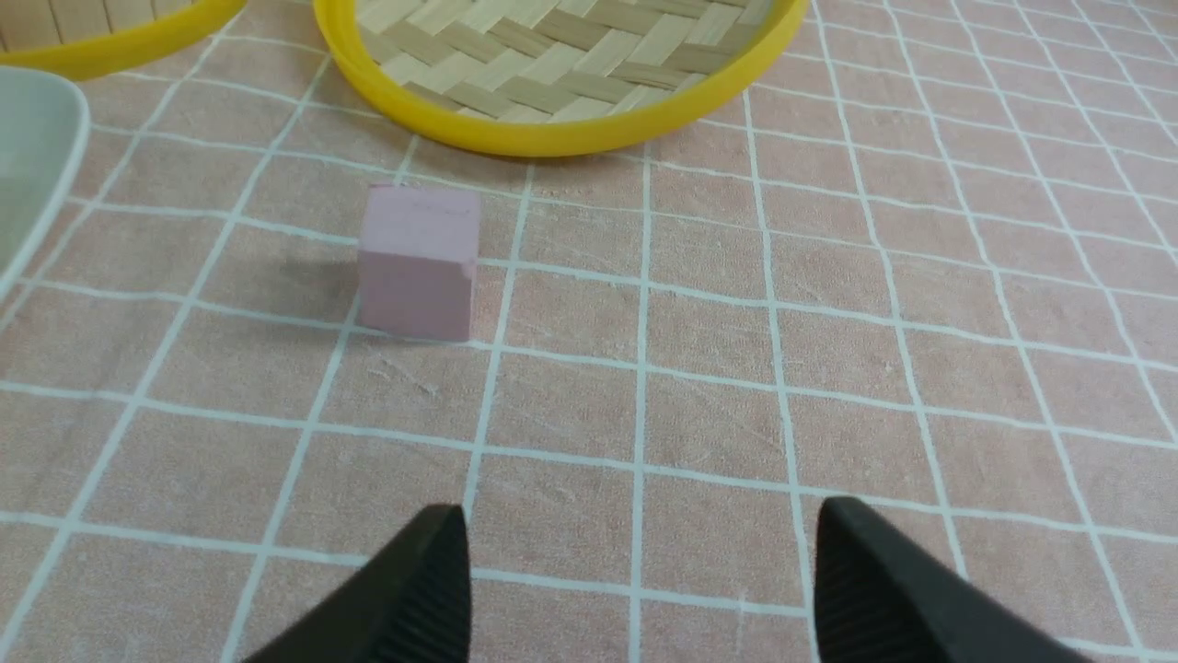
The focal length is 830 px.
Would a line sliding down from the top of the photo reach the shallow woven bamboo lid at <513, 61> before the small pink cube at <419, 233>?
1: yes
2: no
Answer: 1
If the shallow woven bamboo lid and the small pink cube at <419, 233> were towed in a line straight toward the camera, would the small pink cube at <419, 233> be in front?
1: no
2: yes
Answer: 2
